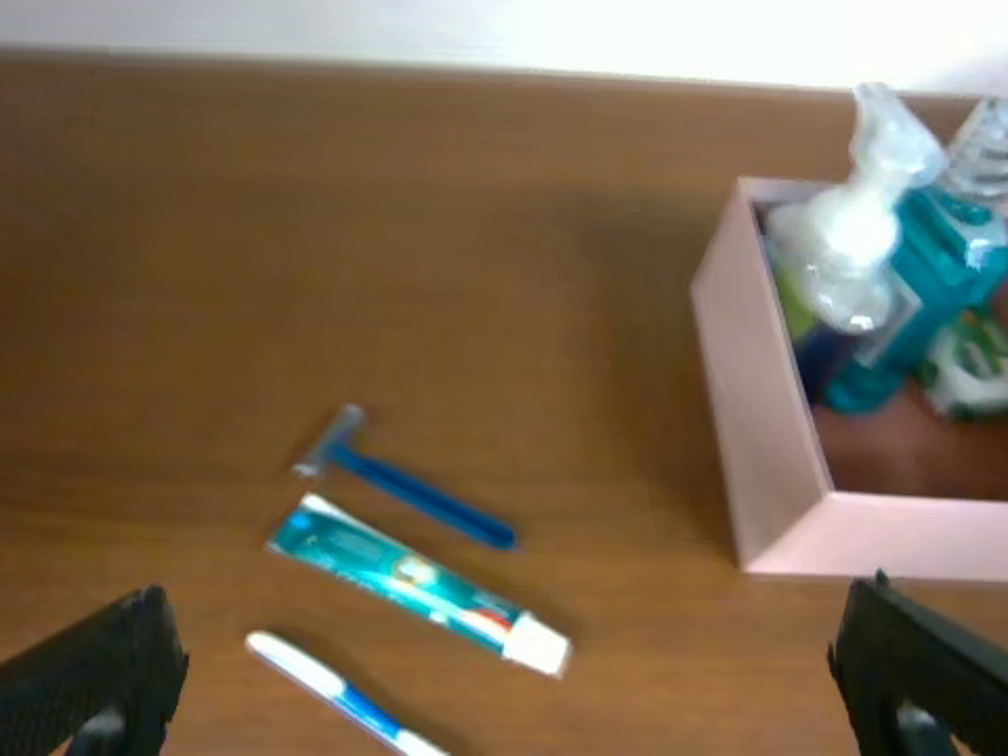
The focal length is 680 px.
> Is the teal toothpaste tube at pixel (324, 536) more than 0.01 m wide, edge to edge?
Yes
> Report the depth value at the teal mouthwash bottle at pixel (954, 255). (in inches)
Approximately 11.8 in.
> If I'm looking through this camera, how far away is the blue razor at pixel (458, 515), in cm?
Close to 34.4 cm.
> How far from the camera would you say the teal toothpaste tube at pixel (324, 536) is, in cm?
Roughly 32.8 cm from the viewpoint.
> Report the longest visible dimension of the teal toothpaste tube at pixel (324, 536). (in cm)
About 14.7 cm, I think.
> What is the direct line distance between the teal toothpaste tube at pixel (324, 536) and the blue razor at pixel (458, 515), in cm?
My estimate is 6.6 cm.
